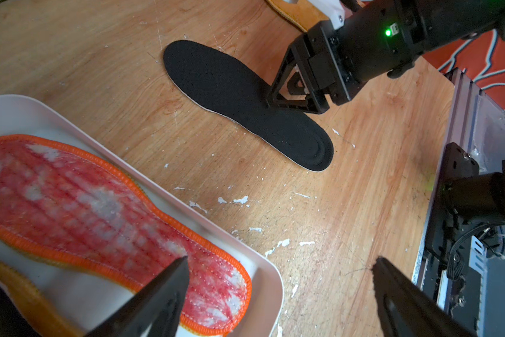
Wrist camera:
how long is the thing, the black insole at x=213, y=78
Give it in centimetres. 23.7 centimeters
Which is the more faraway one, the red-and-white mottled insole at x=74, y=213 or the black insole at x=213, y=78? The black insole
